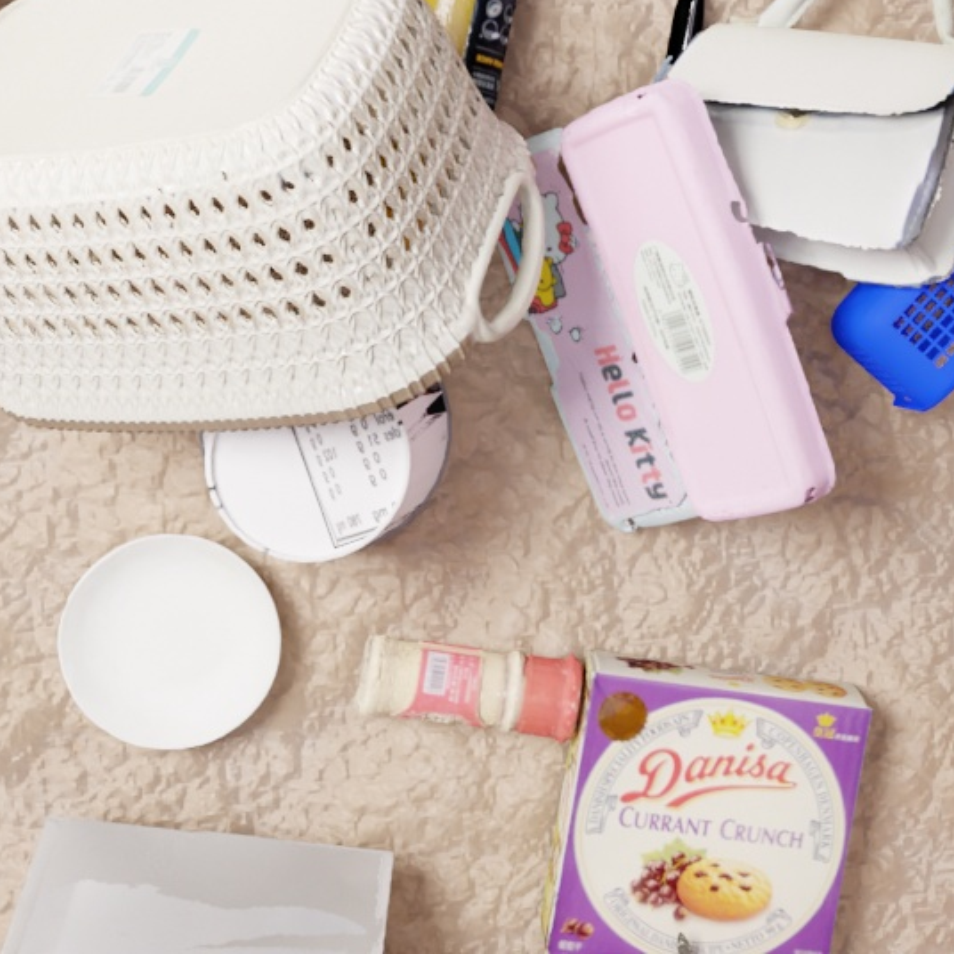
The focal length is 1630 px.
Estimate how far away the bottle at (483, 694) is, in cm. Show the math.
Edge pixels: (360, 669), (583, 701)
Physical size: about 11.1 cm
Size in the image = sqrt((583 - 360)^2 + (701 - 669)^2) = 225 px
Distance = focal length * physical size / size in the image = 1630 * 11.1 / 225 = 80.4 cm
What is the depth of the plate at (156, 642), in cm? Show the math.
Edge pixels: (56, 642), (281, 642)
Physical size: about 10.9 cm
Size in the image = 281 - 56 = 225 px
Distance = focal length * physical size / size in the image = 1630 * 10.9 / 225 = 79.0 cm
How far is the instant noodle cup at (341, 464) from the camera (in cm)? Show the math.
Edge pixels: (208, 493), (450, 441)
Physical size: about 11.3 cm
Size in the image = sqrt((450 - 208)^2 + (493 - 441)^2) = 248 px
Distance = focal length * physical size / size in the image = 1630 * 11.3 / 248 = 74.3 cm
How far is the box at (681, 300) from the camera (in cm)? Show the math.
Edge pixels: (624, 94), (781, 511)
Physical size: about 20.8 cm
Size in the image = sqrt((781 - 624)^2 + (511 - 94)^2) = 446 px
Distance = focal length * physical size / size in the image = 1630 * 20.8 / 446 = 76.0 cm
